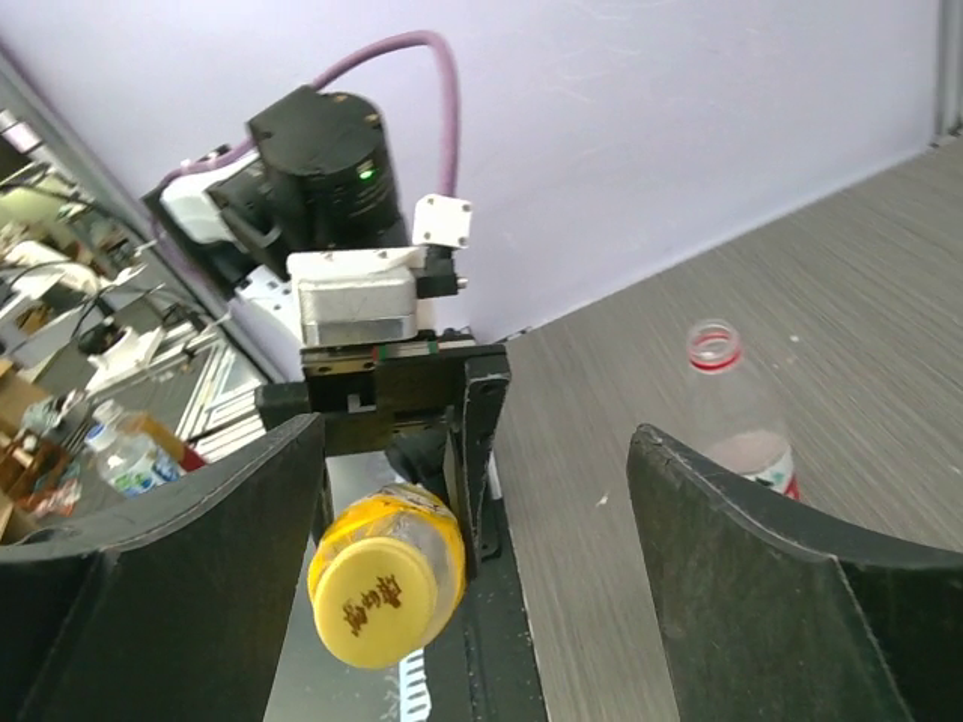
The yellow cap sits 15.1 cm from the camera.
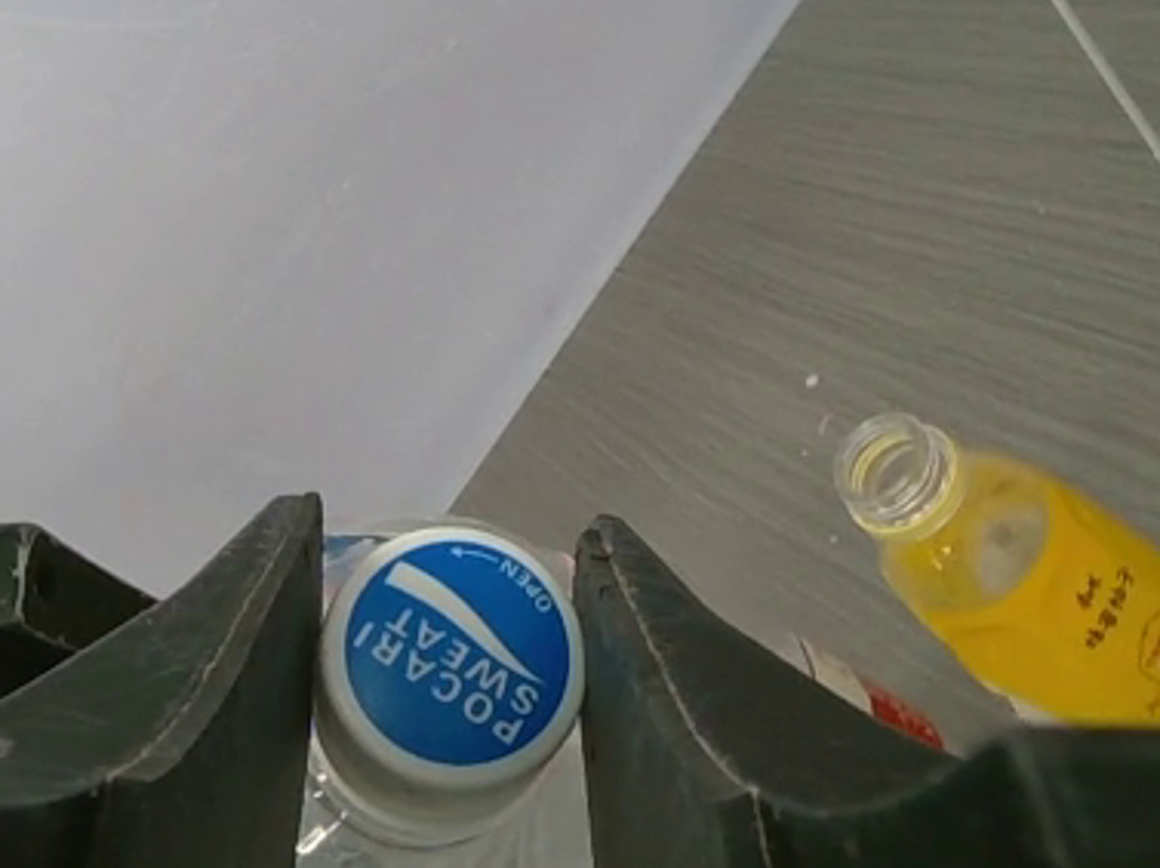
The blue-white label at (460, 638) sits 12.9 cm from the camera.
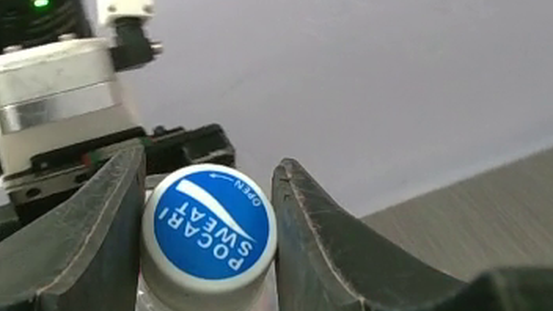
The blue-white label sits 12.8 cm from the camera.
